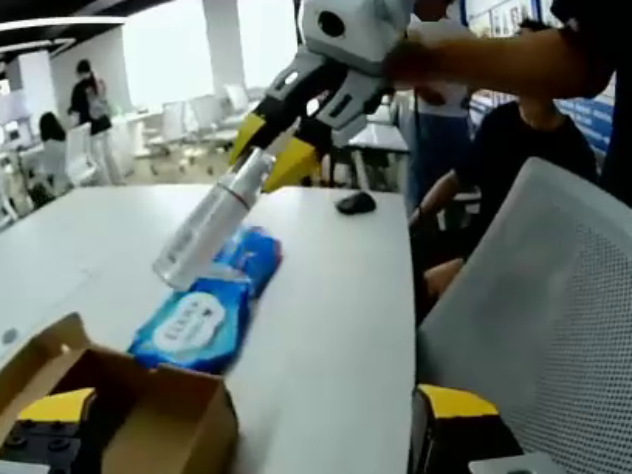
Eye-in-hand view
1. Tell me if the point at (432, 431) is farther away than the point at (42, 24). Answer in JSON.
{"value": false}
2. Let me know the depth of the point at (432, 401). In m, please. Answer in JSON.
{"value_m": 0.098}
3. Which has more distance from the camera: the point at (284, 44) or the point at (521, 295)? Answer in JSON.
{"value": "point at (284, 44)"}
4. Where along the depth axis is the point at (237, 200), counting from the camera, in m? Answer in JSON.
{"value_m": 0.226}
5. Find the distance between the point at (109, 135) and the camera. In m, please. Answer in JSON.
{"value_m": 2.945}
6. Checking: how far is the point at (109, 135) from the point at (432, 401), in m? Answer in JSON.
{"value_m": 3.827}
